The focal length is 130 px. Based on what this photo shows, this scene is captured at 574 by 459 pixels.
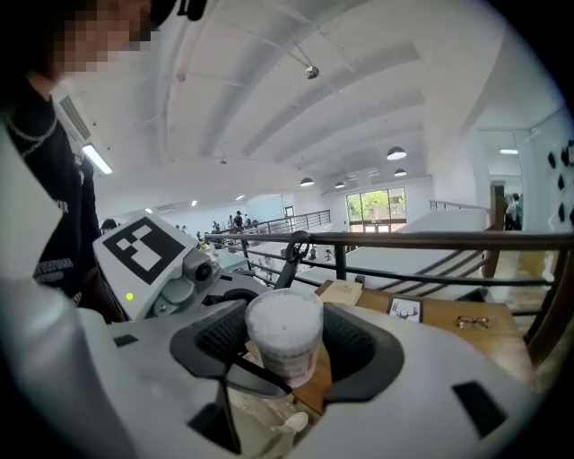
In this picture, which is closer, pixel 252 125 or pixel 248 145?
pixel 252 125

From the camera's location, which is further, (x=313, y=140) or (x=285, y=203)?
(x=285, y=203)

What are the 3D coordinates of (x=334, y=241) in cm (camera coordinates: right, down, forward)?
(28.6, 4.4, 78.9)

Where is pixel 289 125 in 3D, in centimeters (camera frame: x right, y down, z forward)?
(7.6, -302.5, 319.7)

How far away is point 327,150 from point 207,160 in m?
4.315

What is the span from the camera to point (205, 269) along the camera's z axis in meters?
0.117

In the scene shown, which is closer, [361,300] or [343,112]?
[361,300]

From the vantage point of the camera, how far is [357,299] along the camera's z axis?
0.560 meters

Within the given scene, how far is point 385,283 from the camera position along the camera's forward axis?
5.615 feet

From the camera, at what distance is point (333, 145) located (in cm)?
416.2

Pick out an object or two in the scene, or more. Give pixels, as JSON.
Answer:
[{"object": "lid", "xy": [284, 316]}]

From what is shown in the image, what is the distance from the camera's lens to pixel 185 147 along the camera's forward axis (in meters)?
2.822

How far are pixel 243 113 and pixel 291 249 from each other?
3499mm

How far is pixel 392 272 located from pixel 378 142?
5404 millimetres

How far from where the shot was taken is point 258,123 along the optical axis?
2956mm

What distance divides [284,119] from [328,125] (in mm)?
1327

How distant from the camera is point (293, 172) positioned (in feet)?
18.680

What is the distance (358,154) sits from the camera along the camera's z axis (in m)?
4.611
